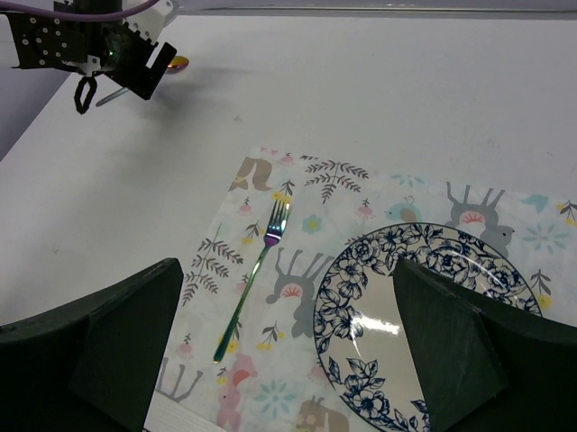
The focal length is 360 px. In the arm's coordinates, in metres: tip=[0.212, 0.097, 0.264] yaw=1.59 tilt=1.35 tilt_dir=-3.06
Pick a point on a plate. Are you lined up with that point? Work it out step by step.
Plate: at (363, 351)
Spot straight below the gripper: (351, 347)
Gap right in the image: about 0.012 m
Gap up in the image: about -0.004 m
Image right, in the arm's axes = (cos(yaw), sin(yaw)) = (cos(1.59), sin(1.59)) = (-0.019, 1.000)
Image up, in the arm's axes = (-sin(yaw), cos(yaw)) = (-1.000, -0.019)
Move = gap right * image right + gap up * image up = 0.012 * (-0.019, 1.000) + (-0.004) * (-1.000, -0.019) = (0.004, 0.012) m
Goal = tip + move = (0.212, 0.097) + (0.004, 0.012) = (0.216, 0.109) m
Length of the move = sqrt(0.004^2 + 0.012^2) = 0.013 m
Lined up (within 0.02 m)? 0.013 < 0.02, so yes
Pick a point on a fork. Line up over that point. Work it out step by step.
Fork: at (279, 216)
Spot straight below the gripper: (351, 347)
Gap right in the image: about -0.082 m
Gap up in the image: about 0.168 m
Image right, in the arm's axes = (cos(yaw), sin(yaw)) = (cos(1.59), sin(1.59)) = (-0.019, 1.000)
Image up, in the arm's axes = (-sin(yaw), cos(yaw)) = (-1.000, -0.019)
Move = gap right * image right + gap up * image up = -0.082 * (-0.019, 1.000) + 0.168 * (-1.000, -0.019) = (-0.166, -0.085) m
Goal = tip + move = (0.212, 0.097) + (-0.166, -0.085) = (0.046, 0.012) m
Length of the move = sqrt((-0.166)^2 + (-0.085)^2) = 0.186 m
Lined up already (within 0.02 m)? 0.186 >= 0.02, so no
